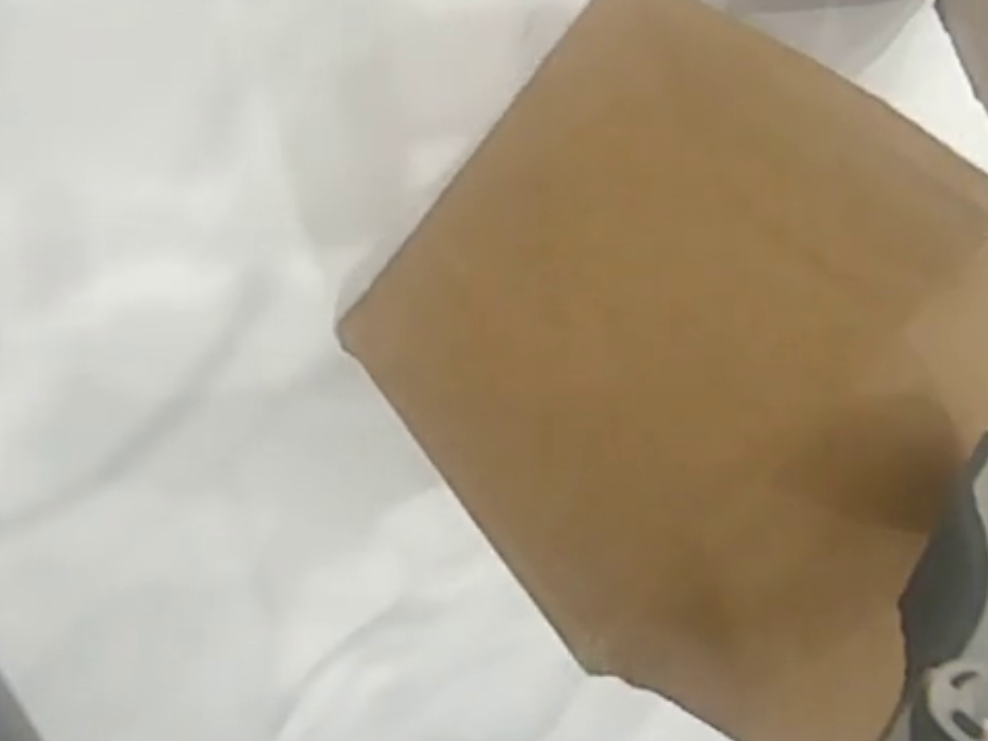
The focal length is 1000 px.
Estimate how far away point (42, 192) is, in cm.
14.0
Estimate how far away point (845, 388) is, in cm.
13.4
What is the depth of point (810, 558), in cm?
13.7
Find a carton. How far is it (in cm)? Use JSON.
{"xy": [716, 334], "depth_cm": 14.2}
